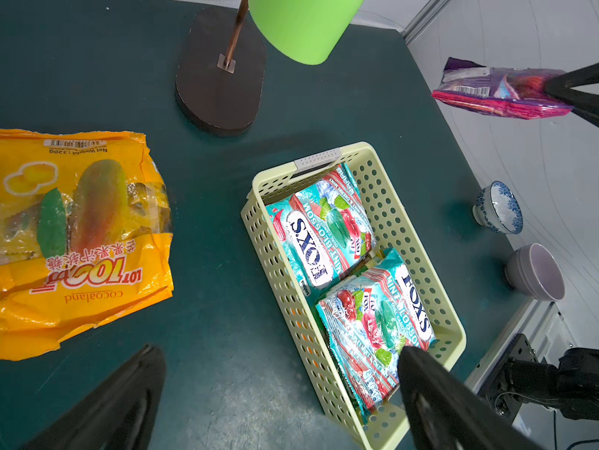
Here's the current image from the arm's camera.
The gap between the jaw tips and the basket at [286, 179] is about 236 mm.
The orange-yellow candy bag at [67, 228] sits 222 mm from the gripper's fingertips.
